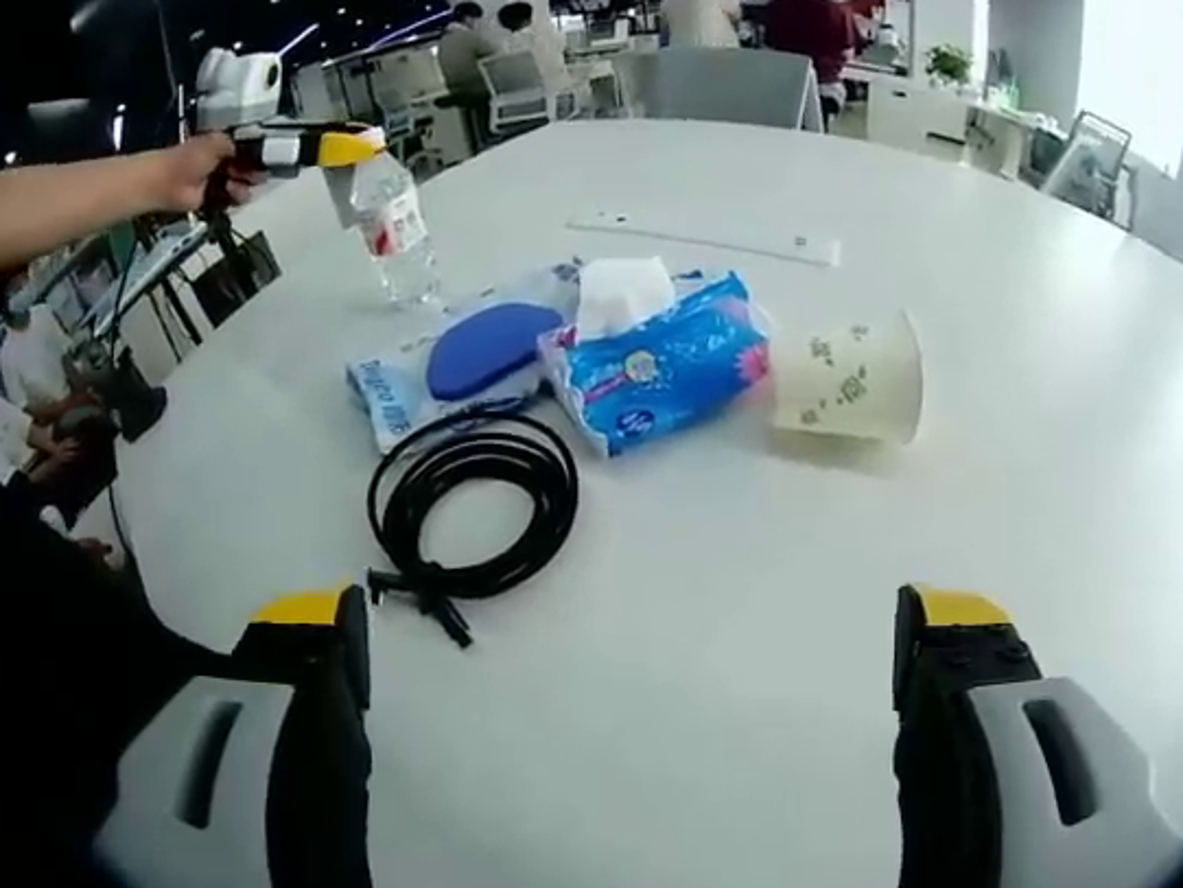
the flat blue pouch located at (455, 357) length (centimetres): 11.1
distant one of the patterned paper cup located at (849, 377), the flat blue pouch located at (455, 357): flat blue pouch
closest to lens, the glossy blue tissue pack located at (663, 361) or the white strip located at (700, 237): glossy blue tissue pack
